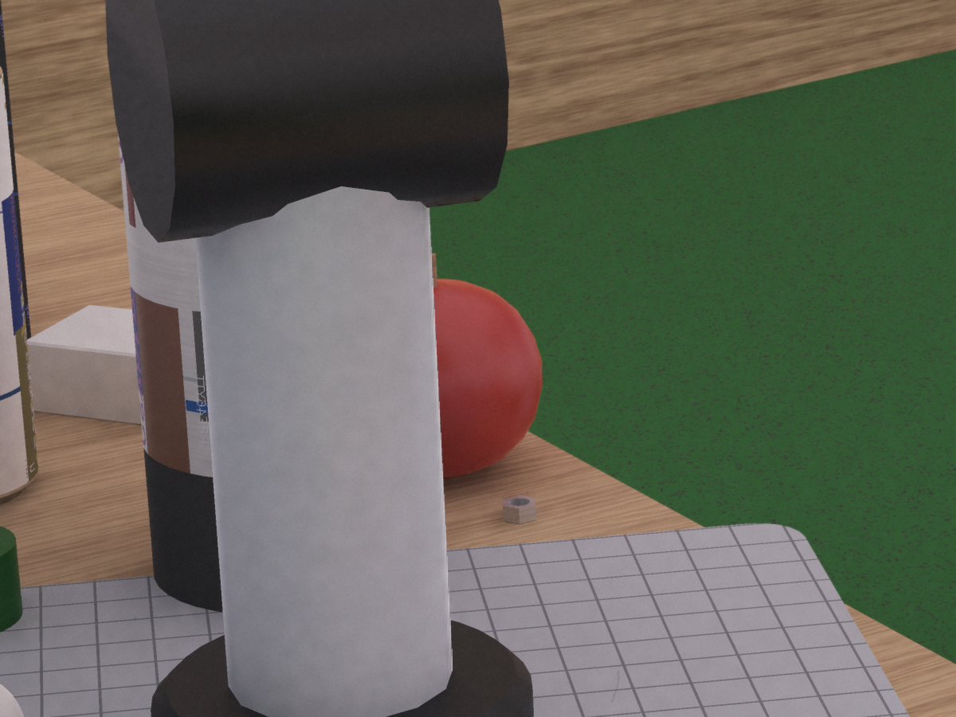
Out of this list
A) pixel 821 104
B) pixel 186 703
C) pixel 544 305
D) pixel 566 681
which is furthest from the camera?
pixel 821 104

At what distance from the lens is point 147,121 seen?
0.78 meters

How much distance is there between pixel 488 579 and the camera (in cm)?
98.8

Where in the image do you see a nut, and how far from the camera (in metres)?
(519, 509), 1.026 metres

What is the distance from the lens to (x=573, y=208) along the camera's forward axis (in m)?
3.66

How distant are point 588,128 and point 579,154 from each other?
0.315 ft

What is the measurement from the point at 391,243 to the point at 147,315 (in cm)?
18.9

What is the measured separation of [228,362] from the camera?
2.617 feet

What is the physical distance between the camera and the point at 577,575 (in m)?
0.99

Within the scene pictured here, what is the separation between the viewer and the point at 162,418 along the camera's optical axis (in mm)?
967

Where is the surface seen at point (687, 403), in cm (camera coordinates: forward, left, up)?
(306.7, -18.3, -3.9)

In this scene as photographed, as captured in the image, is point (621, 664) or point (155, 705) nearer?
point (155, 705)

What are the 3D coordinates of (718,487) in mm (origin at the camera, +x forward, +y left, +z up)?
(2868, -197, -106)

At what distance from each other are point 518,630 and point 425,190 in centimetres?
20.2

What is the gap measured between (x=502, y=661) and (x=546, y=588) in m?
0.14

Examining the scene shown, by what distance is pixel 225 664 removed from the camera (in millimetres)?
851

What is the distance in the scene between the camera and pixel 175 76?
75.1 centimetres
